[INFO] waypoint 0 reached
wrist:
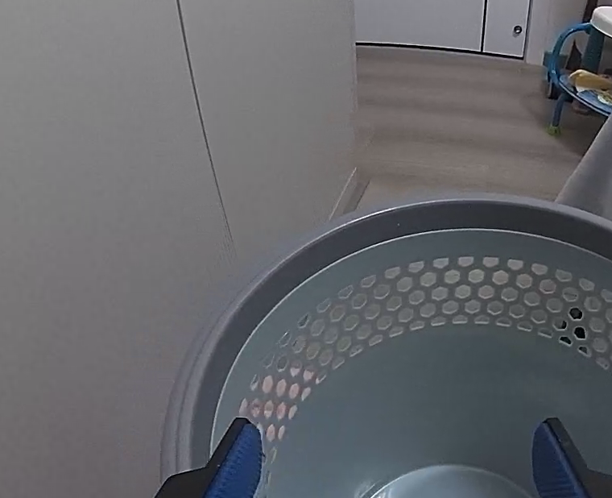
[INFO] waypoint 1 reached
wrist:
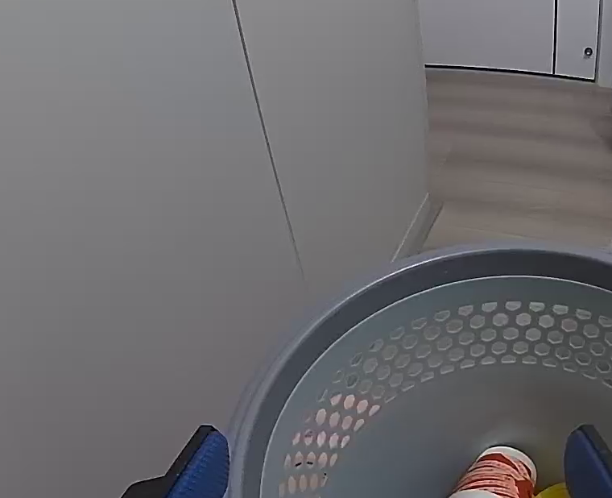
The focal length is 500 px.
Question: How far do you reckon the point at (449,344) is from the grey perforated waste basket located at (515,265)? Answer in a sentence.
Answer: The straight-line distance between the point at (449,344) and the grey perforated waste basket located at (515,265) is 7 centimetres.

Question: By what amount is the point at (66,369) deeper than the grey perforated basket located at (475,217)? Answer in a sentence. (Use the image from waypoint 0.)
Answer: The point at (66,369) is farther from the camera than the grey perforated basket located at (475,217) by 8 centimetres.

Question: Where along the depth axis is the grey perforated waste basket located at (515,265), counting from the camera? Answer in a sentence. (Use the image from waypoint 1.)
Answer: In camera coordinates, the grey perforated waste basket located at (515,265) has a depth of 26 centimetres.

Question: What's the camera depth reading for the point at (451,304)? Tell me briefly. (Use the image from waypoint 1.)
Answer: The point at (451,304) is at a depth of 28 centimetres.

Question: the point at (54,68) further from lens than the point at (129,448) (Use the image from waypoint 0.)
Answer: no

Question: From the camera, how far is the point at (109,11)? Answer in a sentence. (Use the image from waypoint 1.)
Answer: From the look of it, the point at (109,11) is 31 centimetres from the camera.

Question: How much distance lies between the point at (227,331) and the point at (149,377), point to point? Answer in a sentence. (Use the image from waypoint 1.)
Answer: Going straight from the point at (227,331) to the point at (149,377) covers 11 centimetres.

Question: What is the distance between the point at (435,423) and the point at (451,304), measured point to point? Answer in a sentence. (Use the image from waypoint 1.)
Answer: The Euclidean distance from the point at (435,423) to the point at (451,304) measures 10 centimetres.

